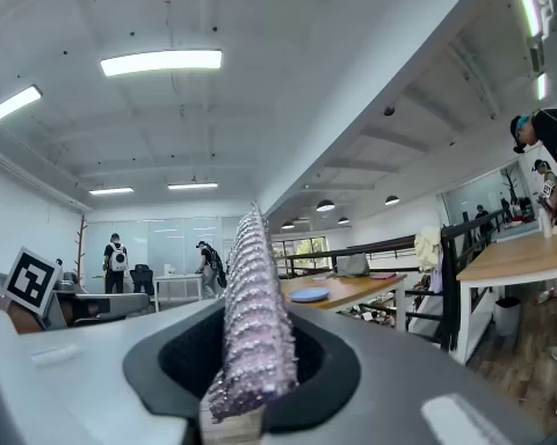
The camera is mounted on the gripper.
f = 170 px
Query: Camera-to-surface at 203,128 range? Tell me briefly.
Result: It's 3.08 meters away.
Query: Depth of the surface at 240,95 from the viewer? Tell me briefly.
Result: About 2.58 meters from the camera.
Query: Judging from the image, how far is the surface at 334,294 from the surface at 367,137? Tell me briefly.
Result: It comes to 4.41 meters.
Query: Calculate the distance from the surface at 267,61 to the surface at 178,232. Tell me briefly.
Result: 4.45 meters
